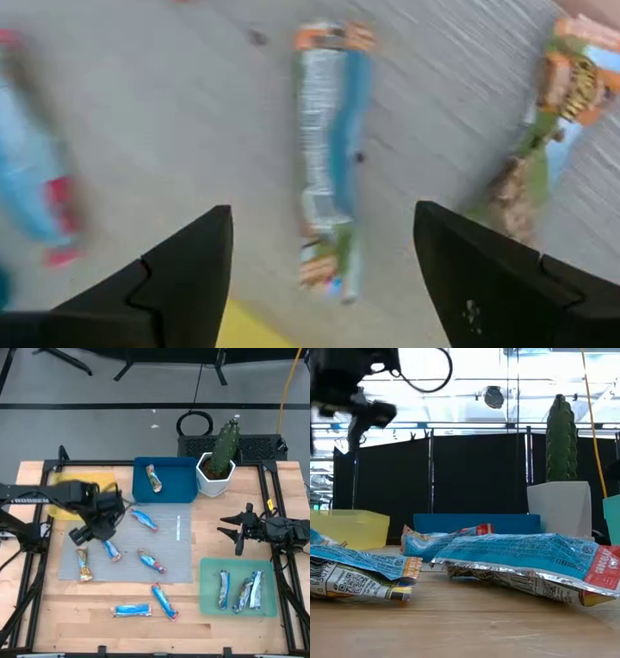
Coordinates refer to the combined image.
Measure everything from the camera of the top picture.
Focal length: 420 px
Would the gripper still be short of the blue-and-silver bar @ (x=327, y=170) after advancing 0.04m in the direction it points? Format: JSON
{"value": true}
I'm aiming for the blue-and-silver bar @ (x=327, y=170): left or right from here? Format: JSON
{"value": "right"}
